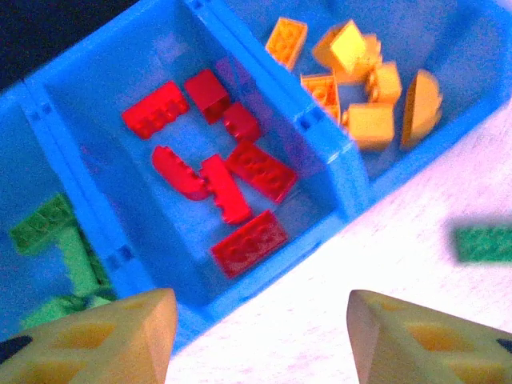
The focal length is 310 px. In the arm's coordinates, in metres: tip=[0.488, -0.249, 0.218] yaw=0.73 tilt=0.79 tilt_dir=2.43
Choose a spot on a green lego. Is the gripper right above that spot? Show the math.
Green lego: at (486, 244)
Where the gripper would land: (288, 295)
Gap right in the image ≈ 0.165 m
Gap up in the image ≈ 0.042 m
Image right, in the arm's axes = (cos(yaw), sin(yaw)) = (cos(0.73), sin(0.73)) = (0.745, 0.667)
Image up, in the arm's axes = (-sin(yaw), cos(yaw)) = (-0.667, 0.745)
Move = gap right × image right + gap up × image up = 0.165 × (0.745, 0.667) + 0.042 × (-0.667, 0.745) = (0.095, 0.141) m
Goal = tip + move = (0.488, -0.249) + (0.095, 0.141) = (0.583, -0.108) m
Distance to move = √(0.095² + 0.141²) = 0.170 m
Lined up (within 0.02 m)? 0.170 ≥ 0.02, so no
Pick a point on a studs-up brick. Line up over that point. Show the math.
Studs-up brick: at (253, 242)
Where the gripper would land: (288, 295)
Gap right in the image ≈ -0.029 m
Gap up in the image ≈ 0.045 m
Image right, in the arm's axes = (cos(yaw), sin(yaw)) = (cos(0.73), sin(0.73)) = (0.745, 0.667)
Image up, in the arm's axes = (-sin(yaw), cos(yaw)) = (-0.667, 0.745)
Move = gap right × image right + gap up × image up = -0.029 × (0.745, 0.667) + 0.045 × (-0.667, 0.745) = (-0.052, 0.014) m
Goal = tip + move = (0.488, -0.249) + (-0.052, 0.014) = (0.436, -0.235) m
Distance to move = √((-0.052)² + 0.014²) = 0.054 m
Already lined up (within 0.02 m)? 0.054 ≥ 0.02, so no
